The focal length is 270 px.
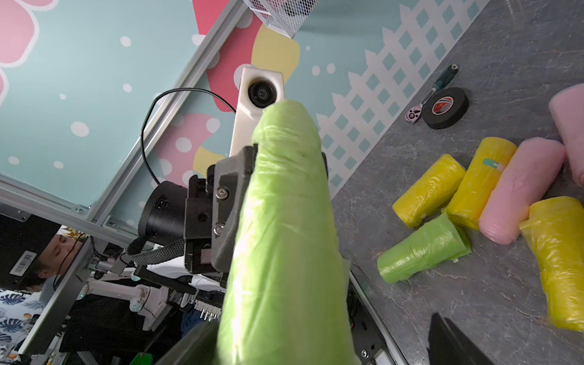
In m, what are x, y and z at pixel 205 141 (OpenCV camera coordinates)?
(-0.186, -0.084, 0.615)

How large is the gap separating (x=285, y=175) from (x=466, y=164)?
0.47 metres

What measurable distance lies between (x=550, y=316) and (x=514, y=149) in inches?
8.69

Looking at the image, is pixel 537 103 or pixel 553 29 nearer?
pixel 537 103

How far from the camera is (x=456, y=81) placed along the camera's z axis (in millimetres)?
557

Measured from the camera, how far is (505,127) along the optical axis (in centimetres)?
42.2

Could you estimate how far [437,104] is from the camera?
54.3 cm

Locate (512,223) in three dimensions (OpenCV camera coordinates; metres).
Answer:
(0.291, 0.050, 0.318)

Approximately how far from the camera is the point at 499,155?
370mm

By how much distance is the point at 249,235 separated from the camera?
9.2 cm

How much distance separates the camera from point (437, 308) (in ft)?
1.22

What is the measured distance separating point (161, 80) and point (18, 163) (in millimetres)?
296

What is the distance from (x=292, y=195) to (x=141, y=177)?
0.60 meters

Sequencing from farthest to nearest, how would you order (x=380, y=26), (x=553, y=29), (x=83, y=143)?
(x=380, y=26) → (x=83, y=143) → (x=553, y=29)

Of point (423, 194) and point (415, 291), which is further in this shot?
point (423, 194)

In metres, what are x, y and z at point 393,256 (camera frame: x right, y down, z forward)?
(0.170, 0.114, 0.422)

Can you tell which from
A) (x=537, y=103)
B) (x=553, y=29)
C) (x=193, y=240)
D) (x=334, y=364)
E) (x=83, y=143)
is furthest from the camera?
(x=83, y=143)

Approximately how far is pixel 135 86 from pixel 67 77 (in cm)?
10.1

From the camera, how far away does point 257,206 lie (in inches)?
3.83

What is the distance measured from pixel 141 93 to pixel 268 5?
299mm

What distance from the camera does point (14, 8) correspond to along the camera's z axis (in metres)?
0.47

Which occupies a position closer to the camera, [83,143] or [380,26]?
[83,143]

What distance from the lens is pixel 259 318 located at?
0.253 feet
